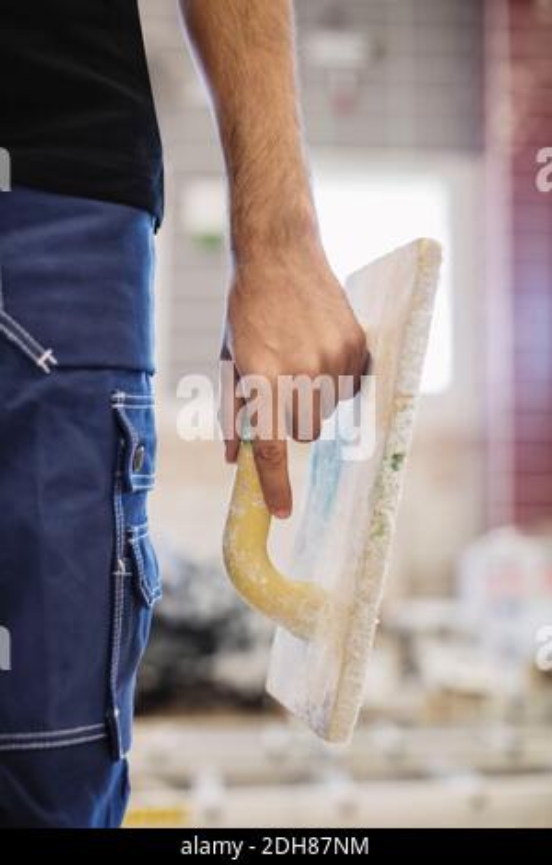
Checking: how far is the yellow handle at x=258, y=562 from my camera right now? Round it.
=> 92 cm
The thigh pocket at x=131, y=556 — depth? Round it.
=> 87 cm
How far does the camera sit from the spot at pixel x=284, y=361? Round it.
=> 85 cm
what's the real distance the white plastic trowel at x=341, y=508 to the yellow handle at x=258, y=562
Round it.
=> 6 cm
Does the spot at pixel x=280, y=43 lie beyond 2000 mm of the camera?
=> No
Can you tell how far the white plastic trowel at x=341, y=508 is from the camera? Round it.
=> 92 cm
